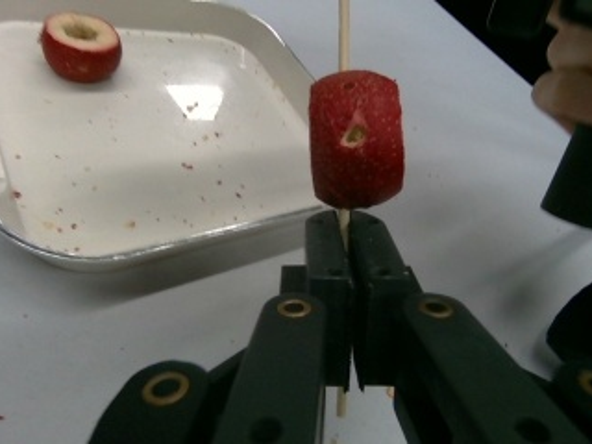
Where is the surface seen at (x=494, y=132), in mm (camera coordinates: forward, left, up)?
(311, -156, 70)

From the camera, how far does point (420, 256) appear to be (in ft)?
0.621

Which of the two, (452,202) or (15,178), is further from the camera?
(452,202)

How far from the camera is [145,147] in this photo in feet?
0.532

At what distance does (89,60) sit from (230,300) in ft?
0.365

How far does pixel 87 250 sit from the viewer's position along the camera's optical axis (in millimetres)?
127

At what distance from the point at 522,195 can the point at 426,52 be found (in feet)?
0.565

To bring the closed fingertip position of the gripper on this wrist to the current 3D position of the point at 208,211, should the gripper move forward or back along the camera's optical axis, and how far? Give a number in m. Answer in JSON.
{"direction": "forward", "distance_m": 0.041}

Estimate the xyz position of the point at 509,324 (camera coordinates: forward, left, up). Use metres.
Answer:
(0.183, -0.098, -0.047)

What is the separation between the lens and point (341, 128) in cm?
7.1

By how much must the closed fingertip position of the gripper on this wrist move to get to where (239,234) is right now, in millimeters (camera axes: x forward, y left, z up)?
(28, 30, 3)

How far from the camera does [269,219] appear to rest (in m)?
0.144

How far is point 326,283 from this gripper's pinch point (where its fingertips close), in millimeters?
40

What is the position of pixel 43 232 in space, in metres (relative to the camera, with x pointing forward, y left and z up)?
(0.126, 0.079, -0.003)

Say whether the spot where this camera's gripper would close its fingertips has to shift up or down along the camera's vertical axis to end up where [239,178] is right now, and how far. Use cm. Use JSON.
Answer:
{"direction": "up", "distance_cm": 2.6}

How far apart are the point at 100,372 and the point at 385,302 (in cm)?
8.4

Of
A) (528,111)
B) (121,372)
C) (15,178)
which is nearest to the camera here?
(121,372)

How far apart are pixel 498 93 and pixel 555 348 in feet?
0.886

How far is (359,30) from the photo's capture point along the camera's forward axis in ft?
1.099

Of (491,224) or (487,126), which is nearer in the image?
(491,224)

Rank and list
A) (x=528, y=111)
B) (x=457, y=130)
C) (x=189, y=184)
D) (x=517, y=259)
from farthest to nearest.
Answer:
1. (x=528, y=111)
2. (x=457, y=130)
3. (x=517, y=259)
4. (x=189, y=184)

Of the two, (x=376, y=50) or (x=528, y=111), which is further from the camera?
(x=528, y=111)

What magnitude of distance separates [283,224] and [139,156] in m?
0.063

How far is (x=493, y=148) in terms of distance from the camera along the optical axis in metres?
0.292

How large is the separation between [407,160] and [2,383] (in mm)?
211

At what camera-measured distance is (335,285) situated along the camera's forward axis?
0.074 meters

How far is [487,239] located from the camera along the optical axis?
218 millimetres
